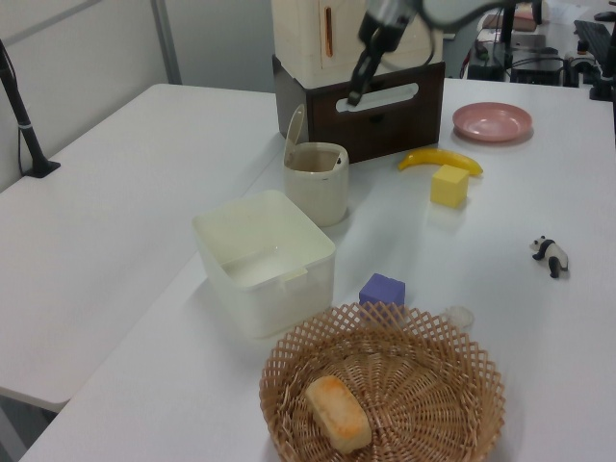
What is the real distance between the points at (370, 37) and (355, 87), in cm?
9.5
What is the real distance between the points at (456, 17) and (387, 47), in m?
0.184
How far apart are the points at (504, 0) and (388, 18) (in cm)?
20.7
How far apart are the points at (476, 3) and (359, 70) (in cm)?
24.7
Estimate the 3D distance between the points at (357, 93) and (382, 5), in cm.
17.8
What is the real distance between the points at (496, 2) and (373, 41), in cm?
23.6
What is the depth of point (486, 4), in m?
0.823
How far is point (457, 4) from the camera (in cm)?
82.5
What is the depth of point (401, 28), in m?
0.997
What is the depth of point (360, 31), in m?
1.017
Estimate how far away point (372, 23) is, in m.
0.985
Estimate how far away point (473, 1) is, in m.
0.821
